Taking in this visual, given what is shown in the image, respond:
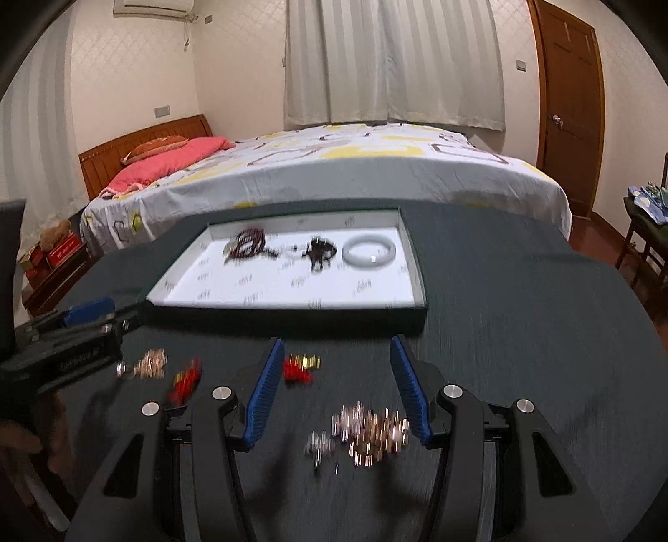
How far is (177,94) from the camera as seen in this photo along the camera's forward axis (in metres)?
1.44

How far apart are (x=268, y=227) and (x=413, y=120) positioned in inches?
65.48

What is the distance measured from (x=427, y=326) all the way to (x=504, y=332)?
0.08 meters

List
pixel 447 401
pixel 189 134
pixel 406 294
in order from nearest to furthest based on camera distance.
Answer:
pixel 447 401 < pixel 406 294 < pixel 189 134

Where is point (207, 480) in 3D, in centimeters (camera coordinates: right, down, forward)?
(-3.1, 4.8, 4.0)

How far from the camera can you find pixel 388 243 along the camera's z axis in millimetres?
333

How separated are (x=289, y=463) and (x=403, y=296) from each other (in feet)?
0.62

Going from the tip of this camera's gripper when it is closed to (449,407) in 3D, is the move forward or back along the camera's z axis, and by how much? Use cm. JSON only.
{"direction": "back", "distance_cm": 5.9}

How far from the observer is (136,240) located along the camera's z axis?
31.06 inches

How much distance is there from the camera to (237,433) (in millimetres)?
61

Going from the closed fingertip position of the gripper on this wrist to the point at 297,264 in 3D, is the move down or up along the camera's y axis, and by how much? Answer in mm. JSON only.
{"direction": "up", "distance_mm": 55}

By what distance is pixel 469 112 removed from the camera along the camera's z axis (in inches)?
53.36

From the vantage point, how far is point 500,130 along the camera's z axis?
1.38 metres

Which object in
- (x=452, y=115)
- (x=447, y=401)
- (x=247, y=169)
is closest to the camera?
(x=447, y=401)

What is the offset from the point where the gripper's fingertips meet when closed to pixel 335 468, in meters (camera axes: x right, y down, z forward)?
(-0.003, 0.088, 0.006)

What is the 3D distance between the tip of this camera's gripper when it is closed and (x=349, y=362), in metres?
0.08

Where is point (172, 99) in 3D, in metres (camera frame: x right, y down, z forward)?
(-1.397, -1.525, 1.415)

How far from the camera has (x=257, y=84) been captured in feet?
5.21

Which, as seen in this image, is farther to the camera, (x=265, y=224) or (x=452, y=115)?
(x=452, y=115)

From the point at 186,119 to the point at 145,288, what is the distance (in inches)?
86.55

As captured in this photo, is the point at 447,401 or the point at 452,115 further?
the point at 452,115

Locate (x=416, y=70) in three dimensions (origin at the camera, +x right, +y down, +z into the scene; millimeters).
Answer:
(546, -1453, 1265)

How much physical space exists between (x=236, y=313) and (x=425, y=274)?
212 millimetres

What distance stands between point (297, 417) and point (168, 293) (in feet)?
0.86

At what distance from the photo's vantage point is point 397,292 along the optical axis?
0.868 feet

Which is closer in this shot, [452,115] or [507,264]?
[507,264]

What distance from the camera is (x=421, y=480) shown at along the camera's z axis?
0.12 metres
